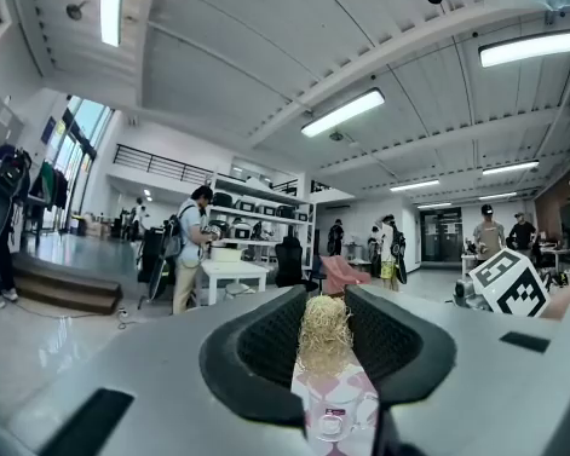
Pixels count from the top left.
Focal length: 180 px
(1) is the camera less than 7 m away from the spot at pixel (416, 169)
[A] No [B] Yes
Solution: B
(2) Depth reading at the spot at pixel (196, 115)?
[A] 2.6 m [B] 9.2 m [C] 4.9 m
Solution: A
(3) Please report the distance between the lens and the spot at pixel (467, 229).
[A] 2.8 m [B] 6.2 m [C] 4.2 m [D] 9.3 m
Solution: C
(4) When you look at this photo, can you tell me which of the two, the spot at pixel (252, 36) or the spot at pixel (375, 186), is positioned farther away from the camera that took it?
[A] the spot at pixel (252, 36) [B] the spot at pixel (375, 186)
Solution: B
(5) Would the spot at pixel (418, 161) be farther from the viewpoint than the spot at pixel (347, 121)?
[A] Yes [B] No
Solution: A
